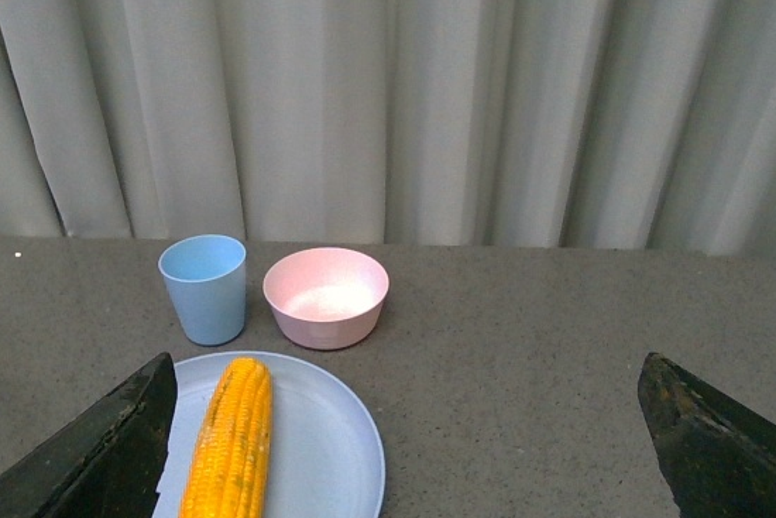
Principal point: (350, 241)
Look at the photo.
Please report the offset of the cup from the fingertips as a signed x, y, z triple in metres along the camera axes x right, y up, z backward.

(-0.126, -0.047, -0.408)

Could you estimate how far the corn is from the gripper's fingertips in each direction? Please give signed x, y, z in metres, where the axes are x right, y up, z backward.

(-0.083, -0.137, -0.221)

